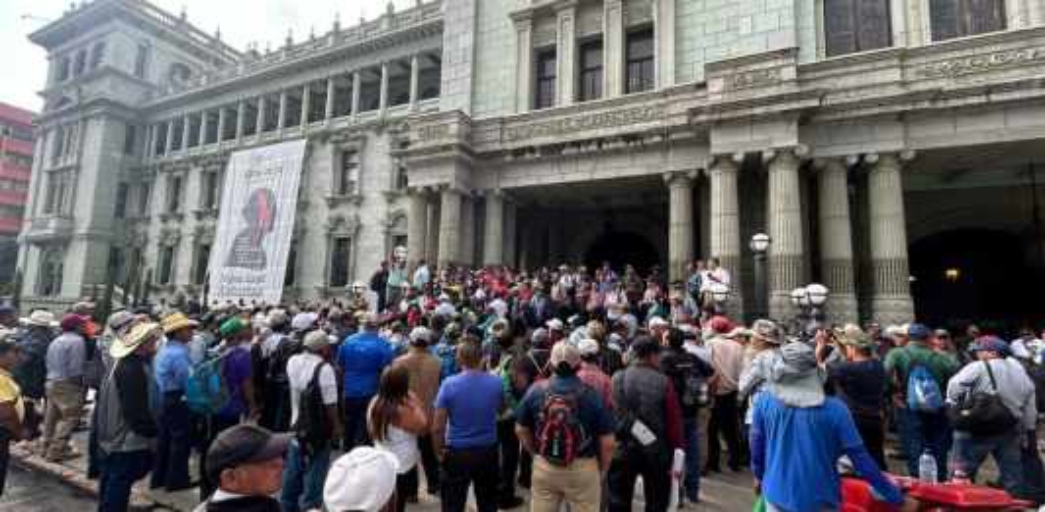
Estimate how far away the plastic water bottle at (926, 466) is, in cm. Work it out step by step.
Endpoints: (927, 449), (928, 482)
Physical size ≈ 26.9 cm
Size in the image = √((928 − 927)² + (482 − 449)²) = 33 px
Focal length ≈ 530 px
Depth = focal length × physical size ÷ size in the image = 530 × 26.9 ÷ 33 = 432.0 cm
